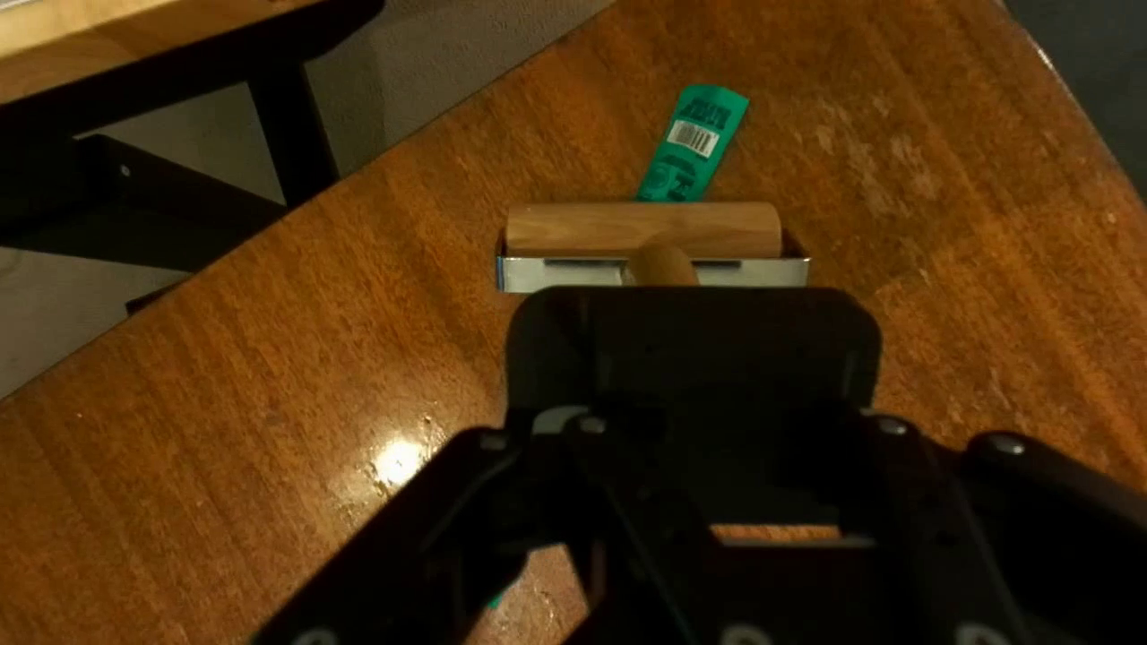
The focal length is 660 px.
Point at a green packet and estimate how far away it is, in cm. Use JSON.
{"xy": [711, 106], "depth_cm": 29.0}
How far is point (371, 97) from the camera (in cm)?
105.1
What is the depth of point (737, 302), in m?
0.151
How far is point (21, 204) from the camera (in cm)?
42.3
